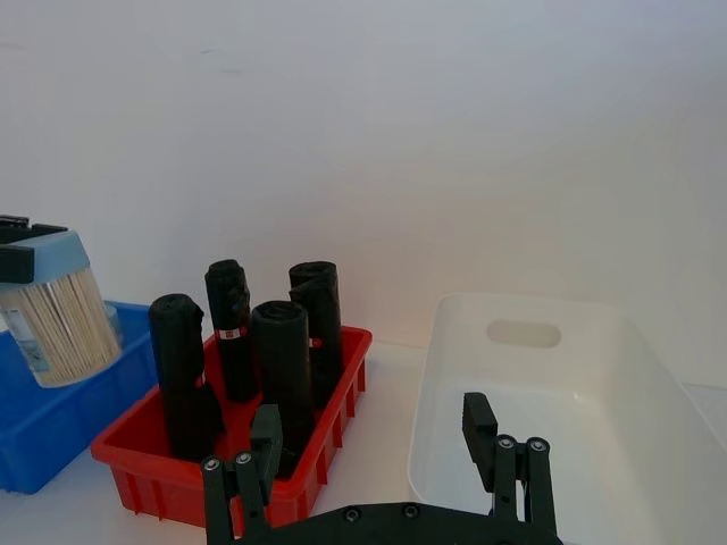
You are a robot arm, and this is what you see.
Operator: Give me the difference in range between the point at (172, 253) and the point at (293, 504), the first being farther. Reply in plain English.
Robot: With the point at (293, 504) set to zero depth, the point at (172, 253) sits at 34.4 centimetres.
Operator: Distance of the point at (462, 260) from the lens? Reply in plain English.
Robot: The distance from the camera to the point at (462, 260) comes out to 55.2 centimetres.
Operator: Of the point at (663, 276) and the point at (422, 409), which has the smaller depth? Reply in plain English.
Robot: Of the two, the point at (663, 276) and the point at (422, 409), the one nearest the camera is the point at (422, 409).
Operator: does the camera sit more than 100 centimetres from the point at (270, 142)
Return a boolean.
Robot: False
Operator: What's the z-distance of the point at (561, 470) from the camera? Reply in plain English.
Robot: In camera coordinates, the point at (561, 470) has a depth of 40.3 centimetres.
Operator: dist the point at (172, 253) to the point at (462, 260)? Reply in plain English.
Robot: The segment joining the point at (172, 253) and the point at (462, 260) has a length of 42.7 centimetres.
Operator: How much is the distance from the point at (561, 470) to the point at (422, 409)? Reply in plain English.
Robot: From the point at (561, 470) to the point at (422, 409) it is 16.6 centimetres.
